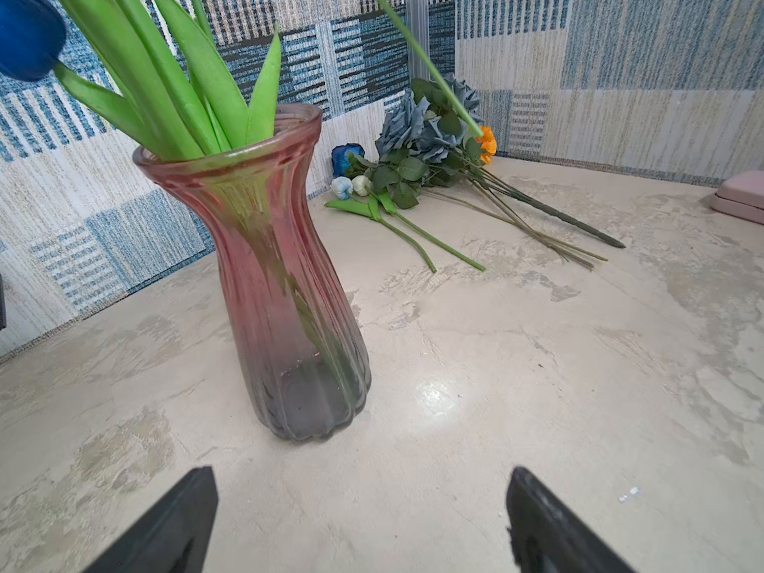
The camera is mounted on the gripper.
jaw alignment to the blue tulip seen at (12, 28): left by 13.2 centimetres, up by 11.4 centimetres
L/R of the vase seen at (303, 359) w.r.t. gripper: left
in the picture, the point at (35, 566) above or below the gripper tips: below
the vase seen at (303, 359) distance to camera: 23.4 centimetres
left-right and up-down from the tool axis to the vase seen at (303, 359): left by 3.5 centimetres, down by 5.6 centimetres
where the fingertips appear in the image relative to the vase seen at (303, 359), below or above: below
